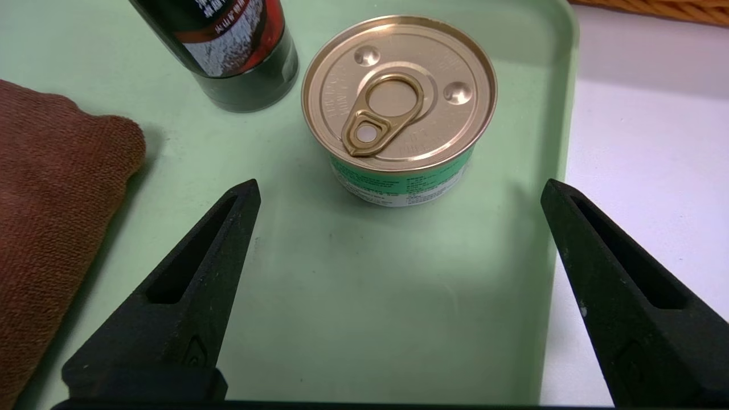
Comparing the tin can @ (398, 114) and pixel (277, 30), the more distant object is pixel (277, 30).
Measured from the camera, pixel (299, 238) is 14.8 centimetres away.
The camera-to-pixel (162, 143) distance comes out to 17.0 centimetres.
